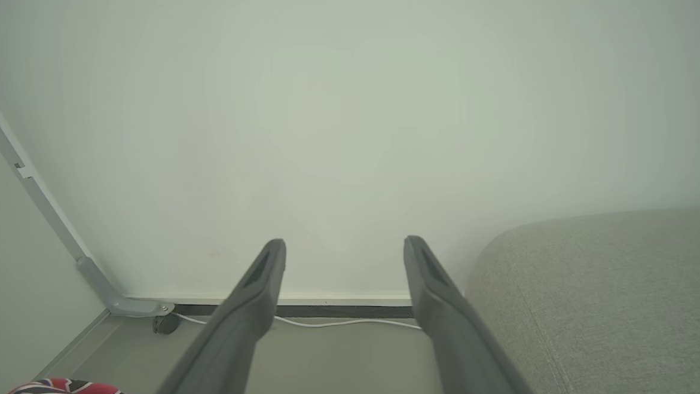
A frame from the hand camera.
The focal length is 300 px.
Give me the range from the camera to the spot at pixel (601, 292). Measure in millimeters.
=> The depth is 271 mm.
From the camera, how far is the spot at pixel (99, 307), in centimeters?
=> The spot at pixel (99, 307) sits about 78.1 cm away.
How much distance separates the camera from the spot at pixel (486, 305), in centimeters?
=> Roughly 36.8 cm from the viewpoint.
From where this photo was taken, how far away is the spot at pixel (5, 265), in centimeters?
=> 58.2 cm or so.
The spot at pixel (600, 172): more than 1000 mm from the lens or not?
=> No.
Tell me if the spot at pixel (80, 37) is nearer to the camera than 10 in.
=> No.
